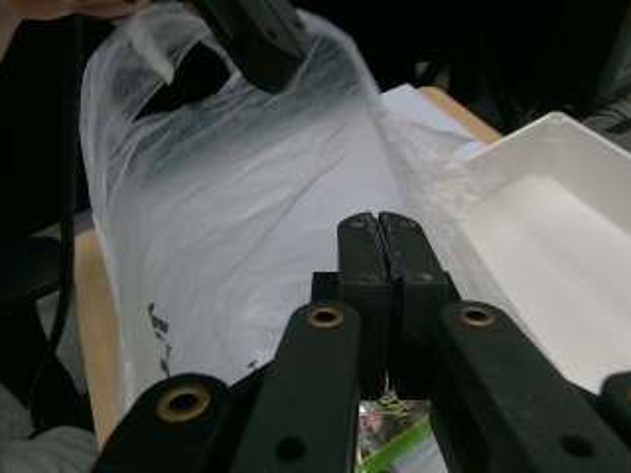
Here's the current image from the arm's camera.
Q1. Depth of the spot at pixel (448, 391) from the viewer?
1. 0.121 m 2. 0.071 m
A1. 2. 0.071 m

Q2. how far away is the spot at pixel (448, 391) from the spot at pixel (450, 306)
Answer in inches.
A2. 0.6 in

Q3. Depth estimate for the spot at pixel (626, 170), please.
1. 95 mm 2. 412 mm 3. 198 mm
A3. 2. 412 mm

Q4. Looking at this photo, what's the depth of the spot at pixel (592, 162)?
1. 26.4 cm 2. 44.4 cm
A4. 2. 44.4 cm

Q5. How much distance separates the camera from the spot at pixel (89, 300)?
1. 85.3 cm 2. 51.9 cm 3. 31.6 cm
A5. 2. 51.9 cm

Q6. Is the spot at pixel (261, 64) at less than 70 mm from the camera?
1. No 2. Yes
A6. 1. No

